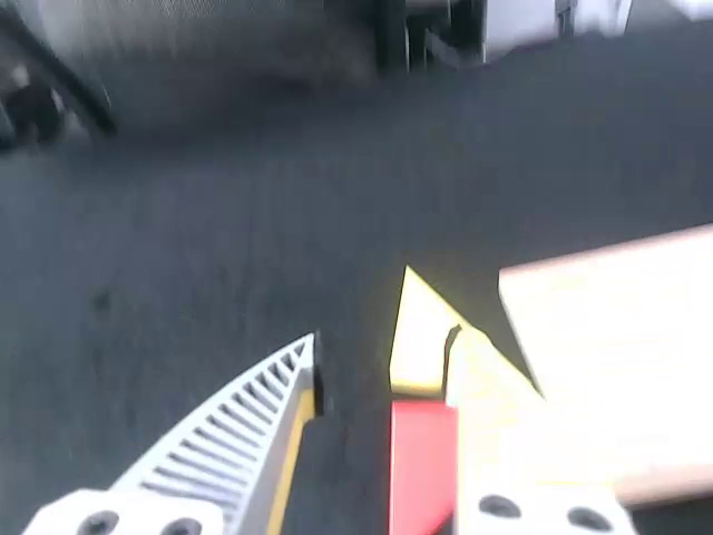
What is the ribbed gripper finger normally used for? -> Gripping and picking up objects
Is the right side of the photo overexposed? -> Yes, the pale surfaces at the lower right are washed out by bright light.
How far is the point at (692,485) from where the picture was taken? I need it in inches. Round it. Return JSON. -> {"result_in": 8}
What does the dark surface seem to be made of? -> It seems to be covered in dark fabric.
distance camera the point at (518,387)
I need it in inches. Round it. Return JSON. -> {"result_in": 4}
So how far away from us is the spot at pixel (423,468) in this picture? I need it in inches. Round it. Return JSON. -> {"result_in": 8}
